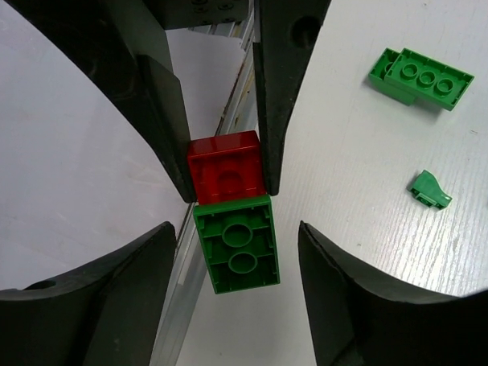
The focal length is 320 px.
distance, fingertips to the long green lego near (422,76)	23.9 cm.
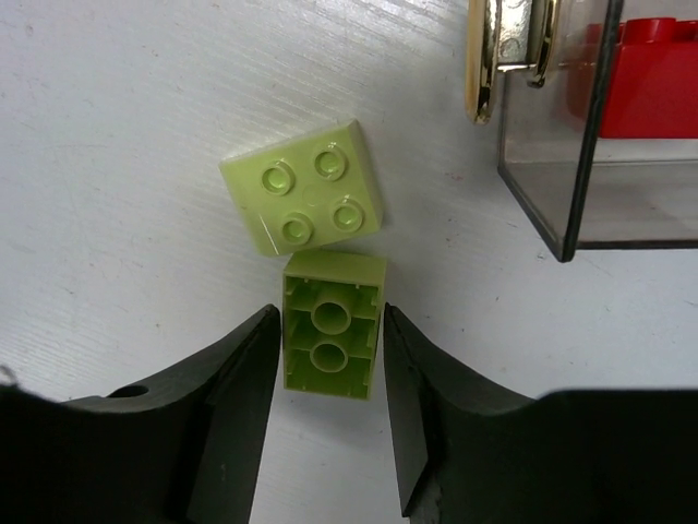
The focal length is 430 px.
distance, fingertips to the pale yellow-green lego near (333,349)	1.2 cm.
